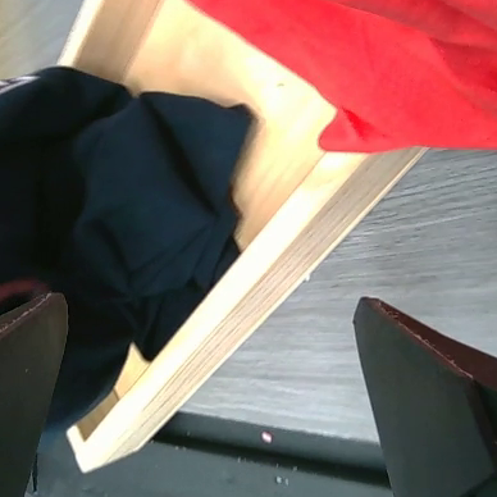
- need to line the fingers up with the red fabric located at (x=441, y=40), which way, left or right? Tell me briefly.
- right
- The light wooden tray located at (x=140, y=36): nearer than 20 cm to the end effector's fingertips?
- No.
- how far forward must the claw go to be level with the red fabric located at (x=441, y=40)
Use centimeters. Tell me briefly.
- About 5.7 cm, forward only.
